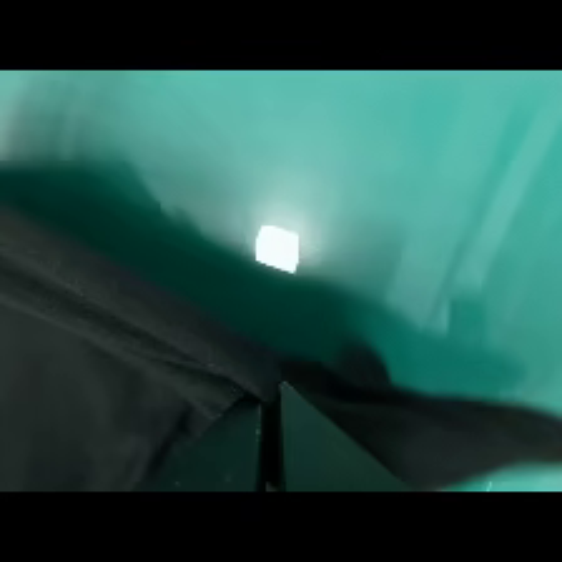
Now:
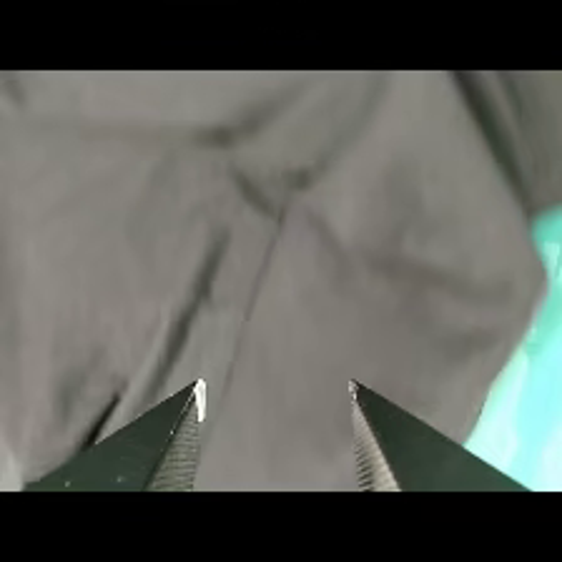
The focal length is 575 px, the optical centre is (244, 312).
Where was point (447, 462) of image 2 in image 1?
on the gripper
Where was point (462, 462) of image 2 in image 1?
on the gripper
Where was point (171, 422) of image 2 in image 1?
on the gripper
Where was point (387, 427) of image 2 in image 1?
on the gripper
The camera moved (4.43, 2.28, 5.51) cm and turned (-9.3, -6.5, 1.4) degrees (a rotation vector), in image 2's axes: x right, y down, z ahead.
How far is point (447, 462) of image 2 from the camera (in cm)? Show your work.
Match in image 1: it moves with the camera, so can't triangulate
Depth ~ 11.1 cm
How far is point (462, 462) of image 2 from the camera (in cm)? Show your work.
Match in image 1: it moves with the camera, so can't triangulate
Depth ~ 11.1 cm
